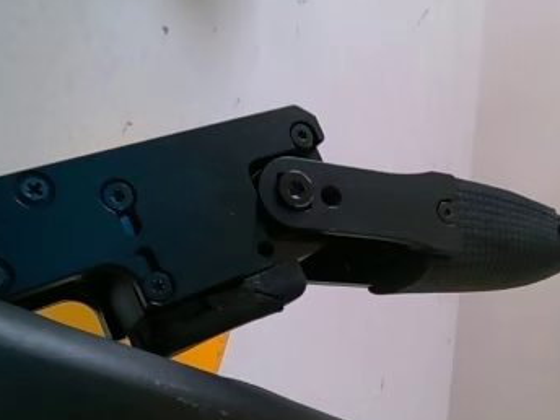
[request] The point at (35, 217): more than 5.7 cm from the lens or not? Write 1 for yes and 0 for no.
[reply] 1
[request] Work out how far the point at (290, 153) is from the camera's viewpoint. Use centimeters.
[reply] Approximately 10 cm.
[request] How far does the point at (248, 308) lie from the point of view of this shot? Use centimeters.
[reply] 9 cm from the camera.
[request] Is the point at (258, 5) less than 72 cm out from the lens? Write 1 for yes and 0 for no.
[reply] 1
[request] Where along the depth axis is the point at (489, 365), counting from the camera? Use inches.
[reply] Estimated at 27 in.
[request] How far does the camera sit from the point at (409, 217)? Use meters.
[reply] It's 0.10 m away.
